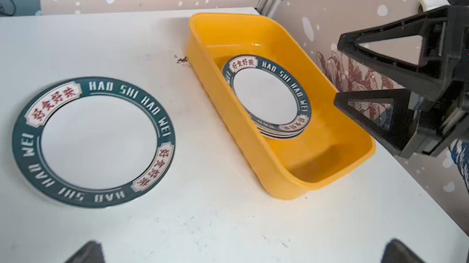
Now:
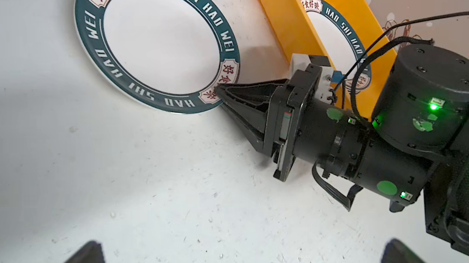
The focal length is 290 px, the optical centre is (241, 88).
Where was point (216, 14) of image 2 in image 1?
[154, 104]
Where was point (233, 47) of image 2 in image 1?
[170, 131]
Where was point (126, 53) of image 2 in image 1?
[62, 163]
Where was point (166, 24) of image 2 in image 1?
[101, 124]
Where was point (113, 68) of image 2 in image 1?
[45, 178]
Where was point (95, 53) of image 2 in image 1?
[27, 169]
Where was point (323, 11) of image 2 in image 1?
[260, 65]
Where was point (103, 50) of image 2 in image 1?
[37, 164]
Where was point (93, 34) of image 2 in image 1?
[29, 153]
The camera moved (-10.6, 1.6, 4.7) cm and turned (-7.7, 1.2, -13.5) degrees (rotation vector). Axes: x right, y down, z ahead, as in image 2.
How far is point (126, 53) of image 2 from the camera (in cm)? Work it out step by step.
Match in image 1: (62, 163)
Lens distortion: small, but non-square pixels can throw off triangulation
Estimated depth ~ 28.0 cm
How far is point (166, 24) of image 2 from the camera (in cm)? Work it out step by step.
Match in image 1: (101, 124)
Lens distortion: small
Corrected for the turn = (101, 124) rotated by (7.7, -1.2, 13.5) degrees = (93, 51)
Shift in x = 93 - 166 = -73 px
Pixels from centre = 93 - 241 = -148 px
Depth = (focal length * move right - pixels from centre * move ahead) / shift = (290 * (-10.6) - (-148) * 4.7) / (-73) = (-3074 - (-695.6)) / (-73) = -2378.4 / (-73) = 32.6 cm
